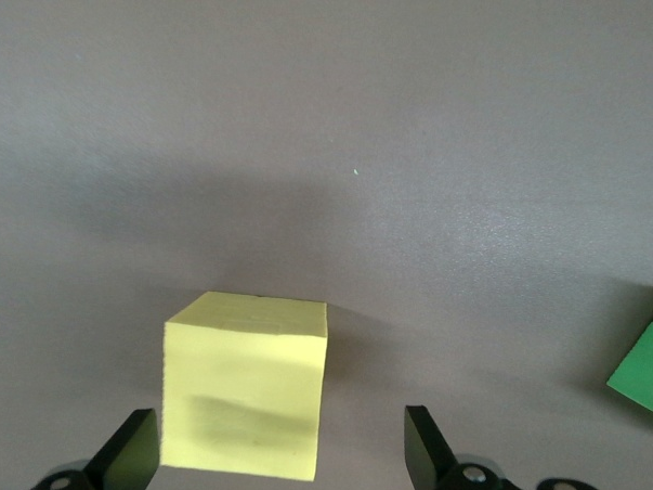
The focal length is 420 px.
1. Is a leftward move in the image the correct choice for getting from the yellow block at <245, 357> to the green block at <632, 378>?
no
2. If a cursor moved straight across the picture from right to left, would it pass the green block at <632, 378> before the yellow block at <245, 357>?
yes
